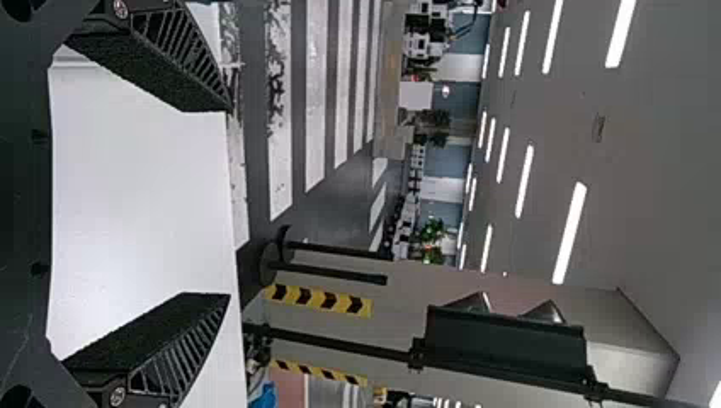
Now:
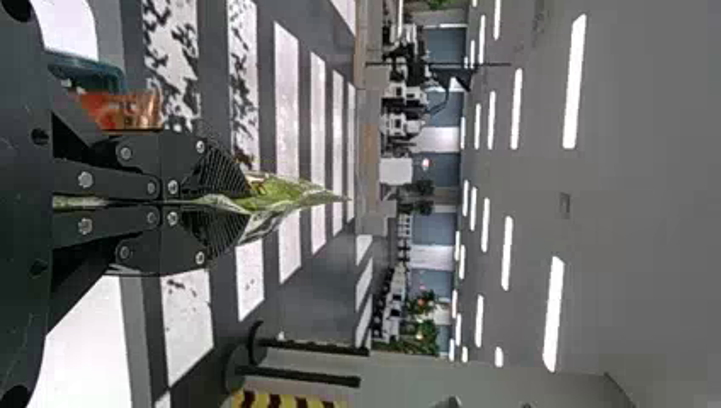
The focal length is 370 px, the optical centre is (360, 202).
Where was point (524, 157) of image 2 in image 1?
[557, 80]
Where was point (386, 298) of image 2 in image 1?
[397, 224]
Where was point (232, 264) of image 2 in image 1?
[265, 164]
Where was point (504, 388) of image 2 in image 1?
[515, 296]
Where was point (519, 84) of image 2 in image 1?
[560, 2]
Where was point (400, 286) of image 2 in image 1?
[410, 214]
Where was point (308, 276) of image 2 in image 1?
[330, 189]
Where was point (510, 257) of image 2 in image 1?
[528, 186]
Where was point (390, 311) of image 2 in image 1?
[399, 237]
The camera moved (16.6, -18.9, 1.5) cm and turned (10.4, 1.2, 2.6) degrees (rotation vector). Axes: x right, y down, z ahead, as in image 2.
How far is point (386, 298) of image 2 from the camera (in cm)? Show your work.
Match in image 1: (397, 224)
Lens distortion: small
With the camera's turn undone = (397, 224) rotated by (-10.4, -1.2, -2.6) degrees = (393, 291)
Shift in x = 393 - 386 = 7 px, too small to triangulate
Depth by eye ≈ 1018.3 cm
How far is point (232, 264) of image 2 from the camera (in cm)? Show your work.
Match in image 1: (265, 164)
Lens distortion: small
With the camera's turn undone = (265, 164) rotated by (-10.4, -1.2, -2.6) degrees = (257, 236)
Shift in y = 236 - 264 = -28 px
Pixels from centre = 236 - 202 = 34 px
Depth = (focal length × move down - pixels from centre × move ahead) / shift = (370 × (-18.9) - 34 × 1.5) / (-28) = (-6993 - 51) / (-28) = -7044 / (-28) = 251.6 cm
